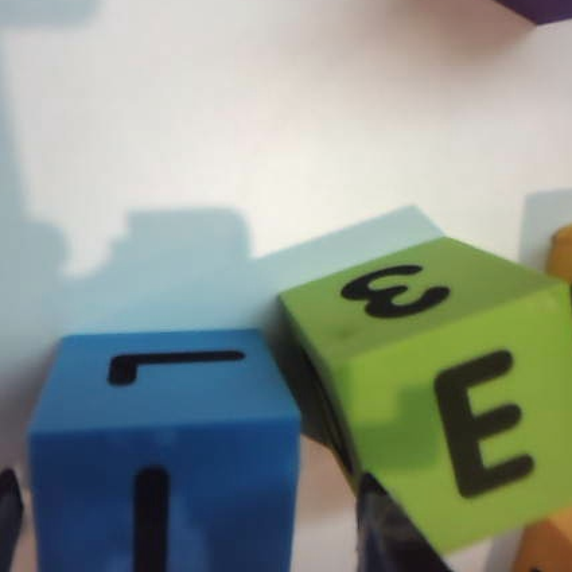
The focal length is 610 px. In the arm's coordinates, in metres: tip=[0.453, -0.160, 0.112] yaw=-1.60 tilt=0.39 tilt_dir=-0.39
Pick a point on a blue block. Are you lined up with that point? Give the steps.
Blue block: at (164, 434)
Spot straight below the gripper: (182, 440)
Gap right in the image ≈ -0.003 m
Gap up in the image ≈ 0.001 m
Image right, in the arm's axes = (cos(yaw), sin(yaw)) = (cos(-1.60), sin(-1.60)) = (-0.029, -1.000)
Image up, in the arm's axes = (-sin(yaw), cos(yaw)) = (1.000, -0.029)
Move = gap right × image right + gap up × image up = -0.003 × (-0.029, -1.000) + 0.001 × (1.000, -0.029) = (0.001, 0.003) m
New position = tip + move = (0.453, -0.160) + (0.001, 0.003) = (0.454, -0.157) m
Length of the move = √(0.001² + 0.003²) = 0.003 m
Lined up (within 0.02 m)? 0.003 < 0.02, so yes
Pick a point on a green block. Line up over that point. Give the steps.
Green block: at (440, 343)
Spot straight below the gripper: (182, 440)
Gap right in the image ≈ 0.050 m
Gap up in the image ≈ 0.017 m
Image right, in the arm's axes = (cos(yaw), sin(yaw)) = (cos(-1.60), sin(-1.60)) = (-0.029, -1.000)
Image up, in the arm's axes = (-sin(yaw), cos(yaw)) = (1.000, -0.029)
Move = gap right × image right + gap up × image up = 0.050 × (-0.029, -1.000) + 0.017 × (1.000, -0.029) = (0.016, -0.050) m
New position = tip + move = (0.453, -0.160) + (0.016, -0.050) = (0.469, -0.210) m
Length of the move = √(0.016² + (-0.050)²) = 0.052 m
Already lined up (within 0.02 m)? 0.052 ≥ 0.02, so no
